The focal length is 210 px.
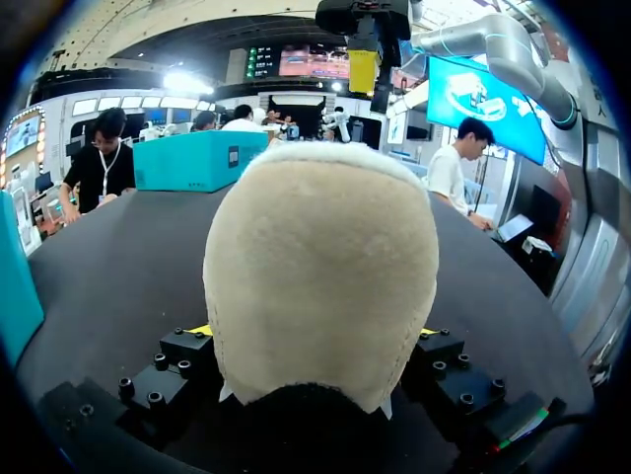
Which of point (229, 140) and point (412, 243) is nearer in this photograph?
point (412, 243)

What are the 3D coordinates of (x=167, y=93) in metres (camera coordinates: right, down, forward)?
(-3.929, -3.978, 3.463)

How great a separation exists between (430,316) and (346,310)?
0.492 feet

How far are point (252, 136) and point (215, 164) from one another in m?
0.21

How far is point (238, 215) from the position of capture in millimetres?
50

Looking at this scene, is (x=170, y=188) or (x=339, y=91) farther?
(x=339, y=91)

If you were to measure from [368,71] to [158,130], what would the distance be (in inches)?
249.97

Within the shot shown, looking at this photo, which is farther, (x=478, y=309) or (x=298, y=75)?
(x=298, y=75)

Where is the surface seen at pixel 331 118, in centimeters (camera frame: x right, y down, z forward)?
(27.6, -185.5, 274.1)

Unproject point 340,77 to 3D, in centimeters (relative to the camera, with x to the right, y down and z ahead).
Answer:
(72.2, -434.2, 424.5)

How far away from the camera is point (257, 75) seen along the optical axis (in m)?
4.11

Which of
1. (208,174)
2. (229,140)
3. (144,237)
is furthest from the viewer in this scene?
(229,140)

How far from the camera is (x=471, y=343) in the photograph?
0.405 ft

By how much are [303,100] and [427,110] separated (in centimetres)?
443.0

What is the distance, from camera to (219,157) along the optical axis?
41.1cm

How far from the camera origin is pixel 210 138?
0.36 m

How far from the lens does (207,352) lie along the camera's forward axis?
0.07m

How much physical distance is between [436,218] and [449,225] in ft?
0.12

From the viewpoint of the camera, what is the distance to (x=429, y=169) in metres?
1.01

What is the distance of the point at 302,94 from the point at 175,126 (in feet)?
11.29

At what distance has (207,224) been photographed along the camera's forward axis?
0.904 feet

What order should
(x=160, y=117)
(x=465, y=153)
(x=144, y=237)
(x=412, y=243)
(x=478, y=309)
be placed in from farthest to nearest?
(x=160, y=117) → (x=465, y=153) → (x=144, y=237) → (x=478, y=309) → (x=412, y=243)

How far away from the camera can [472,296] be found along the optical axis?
0.18 m
